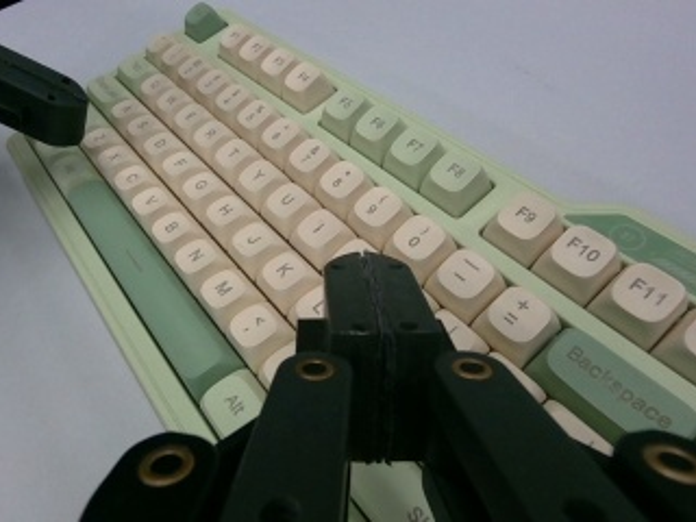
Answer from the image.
**Question:** How far away from the viewer does the point at (x=192, y=38) sit? Answer in m. Just the number.
**Answer:** 0.256

**Question:** what is distance of the point at (x=468, y=249) to the camera
Answer in m. Just the number.
**Answer:** 0.145

**Question:** What is the distance between the camera and the point at (x=540, y=286)? Answer in m. Just the number.
**Answer:** 0.142

**Question:** Of the two, the point at (x=61, y=318) and the point at (x=359, y=494), which is closest to the camera?
**Answer:** point at (x=359, y=494)

**Question:** Next, the distance between the point at (x=681, y=140) and the point at (x=192, y=38). Answer in m. Just the number.
**Answer:** 0.244

**Question:** the depth at the point at (x=681, y=140)? Answer in m. Just the number.
**Answer:** 0.208

